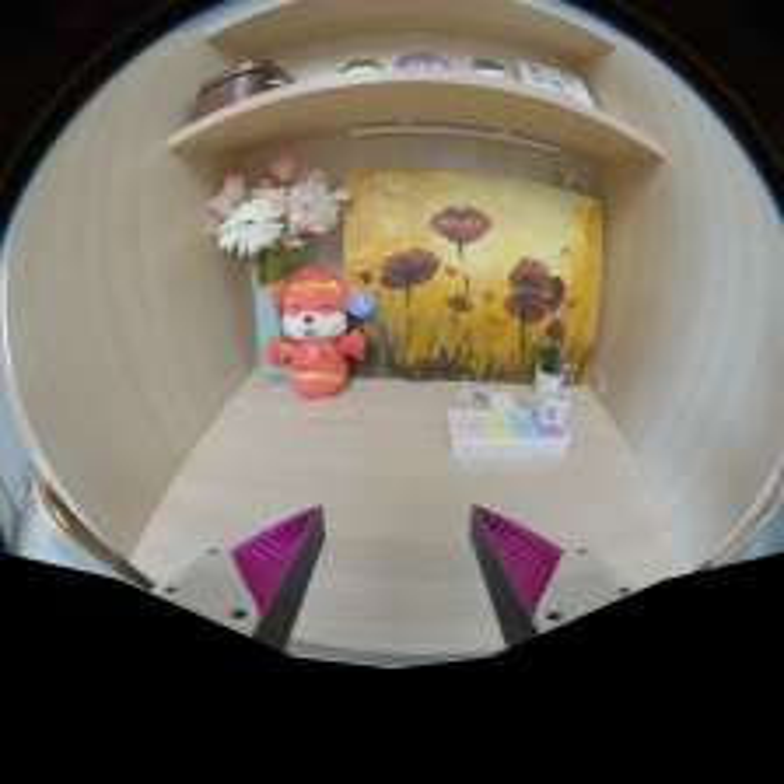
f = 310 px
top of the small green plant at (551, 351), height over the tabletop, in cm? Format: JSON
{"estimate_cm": 9.9}
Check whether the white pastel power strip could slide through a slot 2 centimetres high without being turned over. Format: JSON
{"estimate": false}
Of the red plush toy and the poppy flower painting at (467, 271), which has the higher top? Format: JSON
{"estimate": "poppy flower painting"}
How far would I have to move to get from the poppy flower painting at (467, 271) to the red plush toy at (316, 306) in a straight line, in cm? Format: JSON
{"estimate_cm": 26.5}
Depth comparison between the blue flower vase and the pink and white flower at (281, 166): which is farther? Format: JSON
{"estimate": "blue flower vase"}
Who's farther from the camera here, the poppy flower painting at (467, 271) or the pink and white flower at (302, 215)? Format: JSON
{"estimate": "poppy flower painting"}
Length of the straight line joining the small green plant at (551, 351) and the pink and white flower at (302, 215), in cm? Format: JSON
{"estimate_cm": 48.7}
